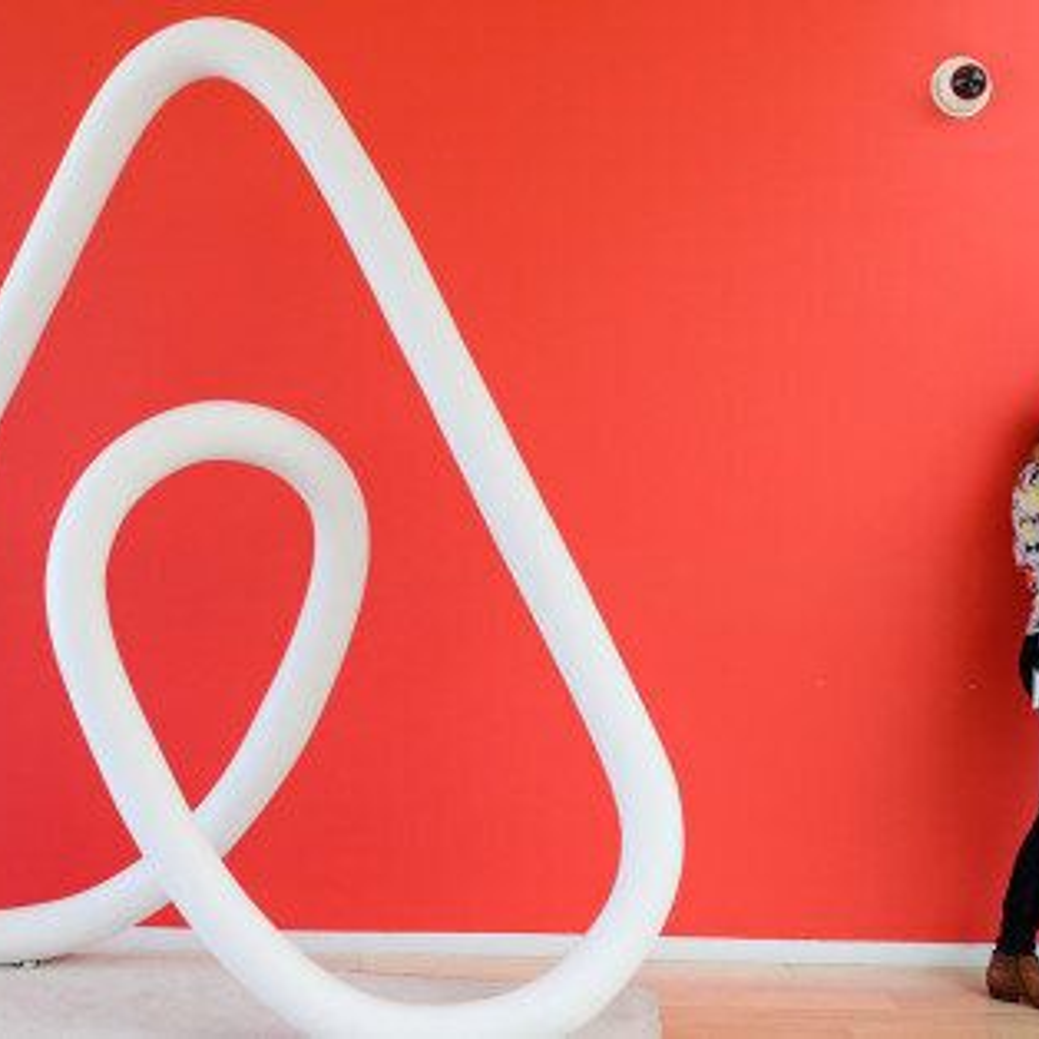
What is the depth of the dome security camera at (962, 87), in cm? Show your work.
Edge pixels: (929, 87), (994, 87)
True size ≈ 16.2 cm
Apparent size = 994 - 929 = 65 px
Focal length ≈ 1480 px
Distance = focal length · true size / apparent size = 1480 · 16.2 / 65 = 368.9 cm
